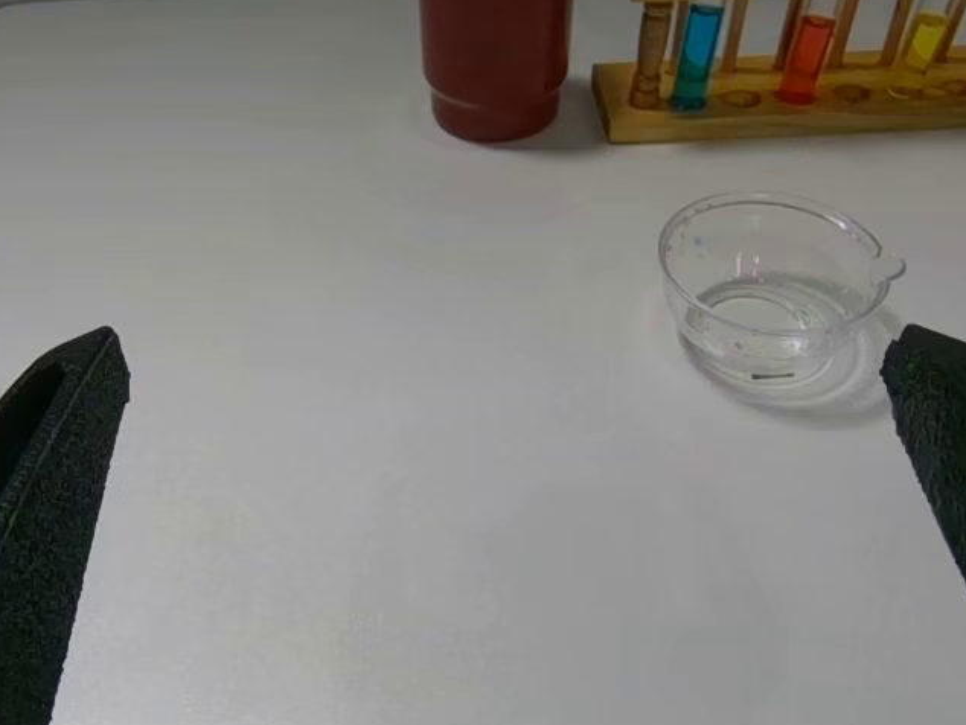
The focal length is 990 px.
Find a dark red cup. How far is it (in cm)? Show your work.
Pixel: (495, 76)
Edge pixels: (421, 29), (569, 29)
Size in pixels = 569 - 421 = 148 px
True size ~ 7.4 cm
Depth = focal length * true size / size in pixels = 990 * 7.4 / 148 = 49.5 cm
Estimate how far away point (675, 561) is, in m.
0.333
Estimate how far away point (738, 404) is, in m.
0.382
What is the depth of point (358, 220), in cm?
47.3
